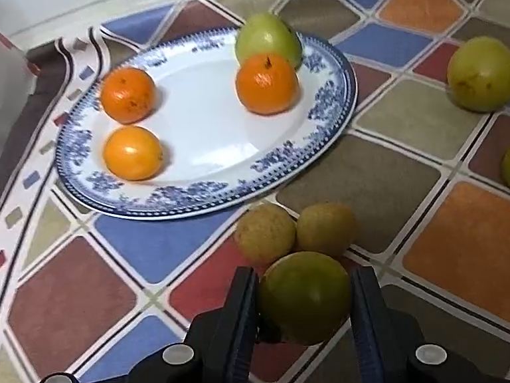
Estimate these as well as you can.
Could you tell me whether the big yellow-green fruit at pixel (306, 291) would fit into a gap 1.4 centimetres wide?
(1) Yes
(2) No
2
what depth is the fruit plate at pixel (225, 156) at
(1) 51 centimetres
(2) 24 centimetres
2
What's the range from the camera to the green apple at pixel (265, 33)?
(1) 16 centimetres
(2) 27 centimetres
2
